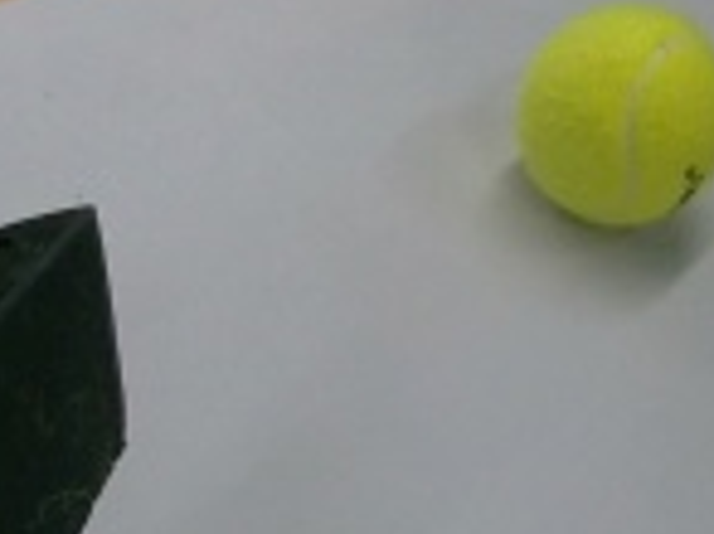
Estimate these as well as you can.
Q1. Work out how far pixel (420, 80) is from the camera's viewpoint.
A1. It's 38.2 centimetres away.

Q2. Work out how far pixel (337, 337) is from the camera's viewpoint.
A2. It's 29.1 centimetres away.

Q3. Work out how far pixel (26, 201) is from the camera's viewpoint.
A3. It's 31.5 centimetres away.

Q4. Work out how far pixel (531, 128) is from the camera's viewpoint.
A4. It's 31.8 centimetres away.

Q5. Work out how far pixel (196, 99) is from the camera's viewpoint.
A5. It's 35.8 centimetres away.

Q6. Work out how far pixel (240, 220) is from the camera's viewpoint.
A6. It's 31.9 centimetres away.

